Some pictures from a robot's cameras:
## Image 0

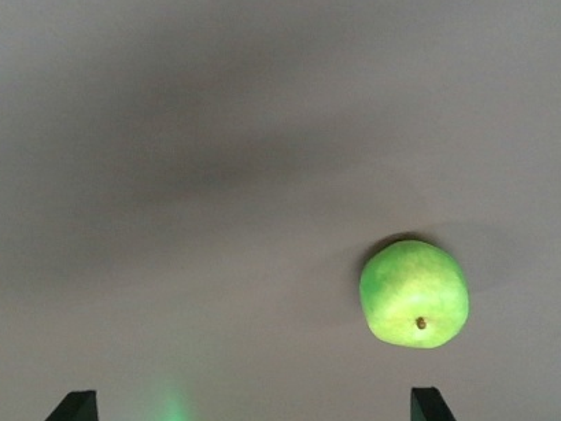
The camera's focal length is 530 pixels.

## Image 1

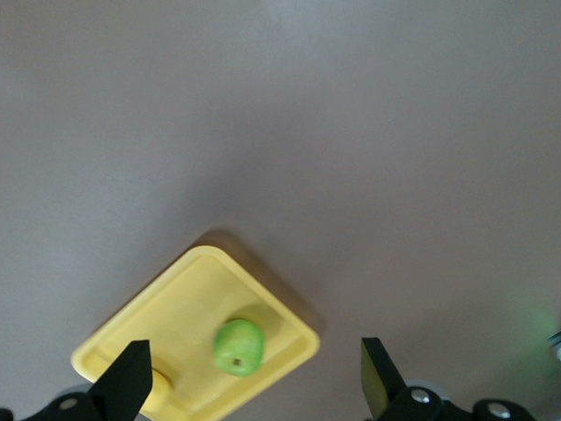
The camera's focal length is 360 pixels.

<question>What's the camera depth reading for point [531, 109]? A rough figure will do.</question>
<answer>0.46 meters</answer>
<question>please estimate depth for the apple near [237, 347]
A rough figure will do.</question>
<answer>0.52 meters</answer>
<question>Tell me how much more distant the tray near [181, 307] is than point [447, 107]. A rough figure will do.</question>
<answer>0.11 meters</answer>
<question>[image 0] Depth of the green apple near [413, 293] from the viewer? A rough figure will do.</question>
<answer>0.37 meters</answer>
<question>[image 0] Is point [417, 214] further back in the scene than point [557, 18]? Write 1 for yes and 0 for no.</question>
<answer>1</answer>
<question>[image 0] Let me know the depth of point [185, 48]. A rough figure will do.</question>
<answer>0.33 meters</answer>
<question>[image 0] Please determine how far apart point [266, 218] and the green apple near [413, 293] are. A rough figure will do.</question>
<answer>0.12 meters</answer>
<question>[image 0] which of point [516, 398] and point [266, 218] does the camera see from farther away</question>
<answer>Point [516, 398]</answer>
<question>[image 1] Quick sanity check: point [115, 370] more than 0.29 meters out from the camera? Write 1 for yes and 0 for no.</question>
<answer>0</answer>
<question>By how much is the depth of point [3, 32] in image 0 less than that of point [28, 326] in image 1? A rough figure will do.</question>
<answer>0.26 meters</answer>
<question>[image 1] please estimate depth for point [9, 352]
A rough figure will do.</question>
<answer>0.60 meters</answer>
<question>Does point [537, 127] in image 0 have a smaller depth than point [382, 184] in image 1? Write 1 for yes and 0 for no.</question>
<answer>1</answer>
